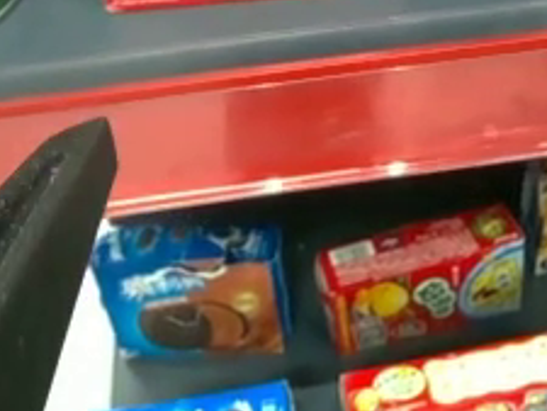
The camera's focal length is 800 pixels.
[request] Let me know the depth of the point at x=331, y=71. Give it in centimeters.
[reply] 23.4 centimeters.
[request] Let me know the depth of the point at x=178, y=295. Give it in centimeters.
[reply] 59.7 centimeters.
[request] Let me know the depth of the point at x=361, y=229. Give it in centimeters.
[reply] 60.2 centimeters.
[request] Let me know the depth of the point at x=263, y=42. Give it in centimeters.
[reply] 24.1 centimeters.
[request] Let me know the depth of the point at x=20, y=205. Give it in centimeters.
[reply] 10.6 centimeters.
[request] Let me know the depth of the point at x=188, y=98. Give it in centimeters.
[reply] 23.8 centimeters.
